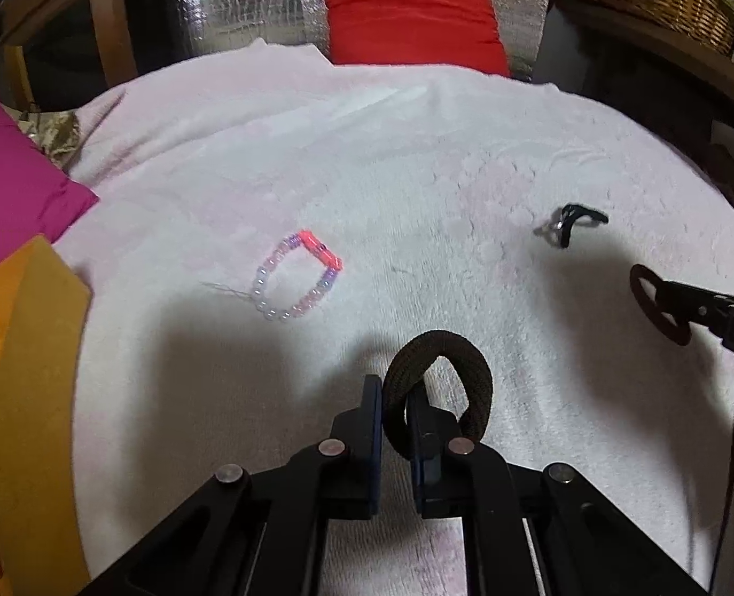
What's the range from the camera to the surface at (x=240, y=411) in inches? 5.4 inches
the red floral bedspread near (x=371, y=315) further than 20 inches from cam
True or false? no red floral bedspread visible
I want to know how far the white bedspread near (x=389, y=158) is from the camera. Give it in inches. 9.9 inches
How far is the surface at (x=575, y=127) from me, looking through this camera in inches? 13.1 inches
